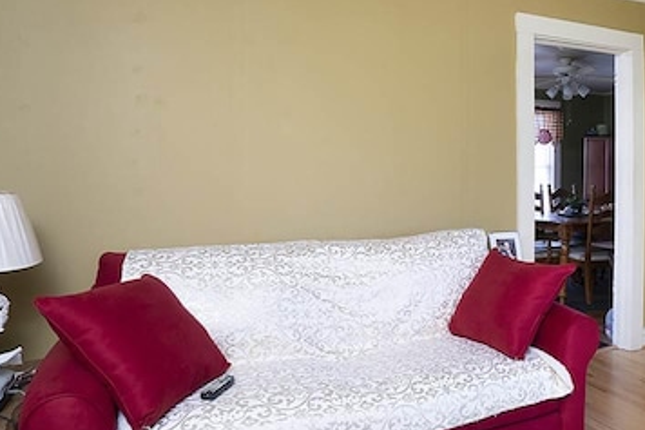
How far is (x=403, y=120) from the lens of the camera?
9.53 feet

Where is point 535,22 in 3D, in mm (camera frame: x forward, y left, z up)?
(3093, -1341, 1215)

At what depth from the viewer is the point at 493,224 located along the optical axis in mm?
3106

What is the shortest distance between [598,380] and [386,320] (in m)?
1.60

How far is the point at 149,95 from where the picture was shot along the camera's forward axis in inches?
101

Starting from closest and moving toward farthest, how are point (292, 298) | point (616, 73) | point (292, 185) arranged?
point (292, 298) < point (292, 185) < point (616, 73)

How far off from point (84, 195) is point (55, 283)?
15.4 inches

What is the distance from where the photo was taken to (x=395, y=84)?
288 cm

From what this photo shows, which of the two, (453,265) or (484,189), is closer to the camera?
(453,265)

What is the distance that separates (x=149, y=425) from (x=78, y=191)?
121 cm

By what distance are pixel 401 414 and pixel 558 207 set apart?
4.75 m

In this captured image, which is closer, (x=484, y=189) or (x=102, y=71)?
(x=102, y=71)

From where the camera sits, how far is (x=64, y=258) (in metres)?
2.52

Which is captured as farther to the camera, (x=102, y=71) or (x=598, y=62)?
(x=598, y=62)

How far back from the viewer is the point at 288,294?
7.59 feet

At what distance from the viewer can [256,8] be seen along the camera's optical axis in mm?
2644

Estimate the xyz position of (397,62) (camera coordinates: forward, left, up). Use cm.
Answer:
(287, -42, 85)

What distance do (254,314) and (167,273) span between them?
38 centimetres

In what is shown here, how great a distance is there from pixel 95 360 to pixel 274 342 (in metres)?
0.71

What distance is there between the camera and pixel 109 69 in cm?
251

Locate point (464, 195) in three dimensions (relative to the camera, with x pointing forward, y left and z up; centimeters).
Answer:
(304, -85, 12)

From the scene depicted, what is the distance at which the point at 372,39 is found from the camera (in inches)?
111

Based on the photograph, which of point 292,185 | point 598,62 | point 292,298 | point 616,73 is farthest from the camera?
point 598,62
